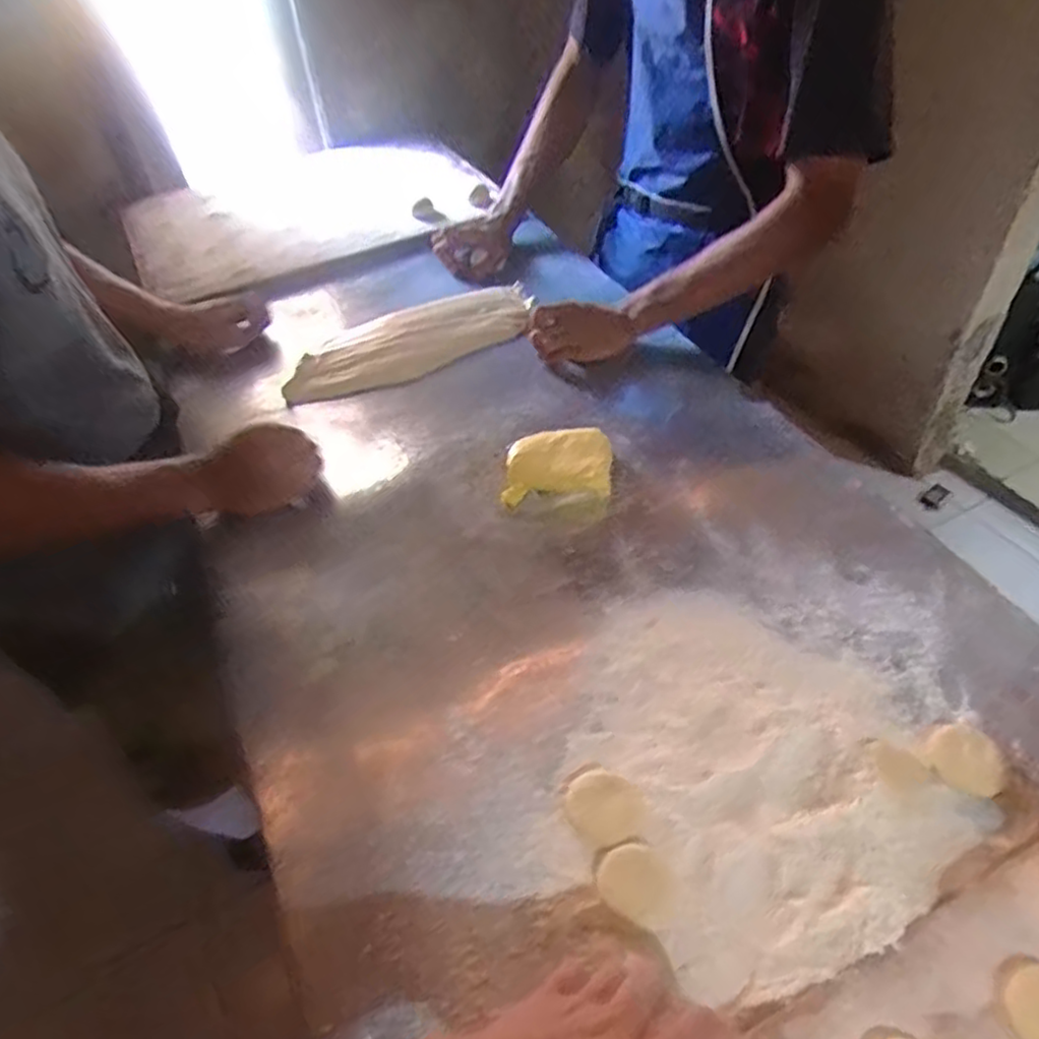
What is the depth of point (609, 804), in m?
0.516
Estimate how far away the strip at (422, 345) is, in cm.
93.8
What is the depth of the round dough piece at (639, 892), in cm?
48.7
